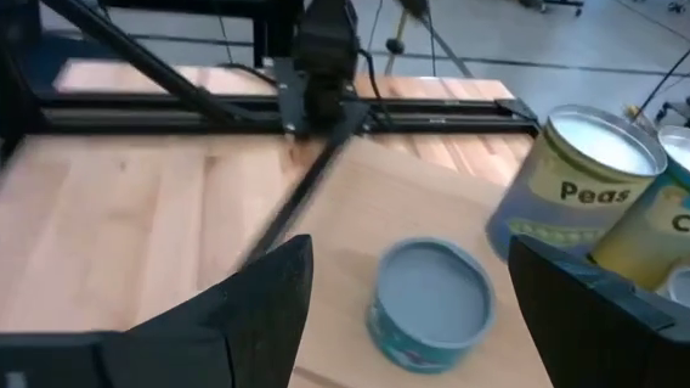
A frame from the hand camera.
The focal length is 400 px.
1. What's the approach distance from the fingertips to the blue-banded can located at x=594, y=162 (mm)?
~101 mm
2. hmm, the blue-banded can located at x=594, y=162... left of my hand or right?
Right
